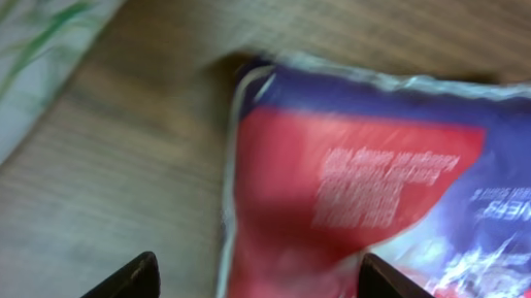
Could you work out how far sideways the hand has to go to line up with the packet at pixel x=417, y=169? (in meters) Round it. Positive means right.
0.05

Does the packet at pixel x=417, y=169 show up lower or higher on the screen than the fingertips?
higher

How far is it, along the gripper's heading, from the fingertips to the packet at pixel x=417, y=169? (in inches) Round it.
1

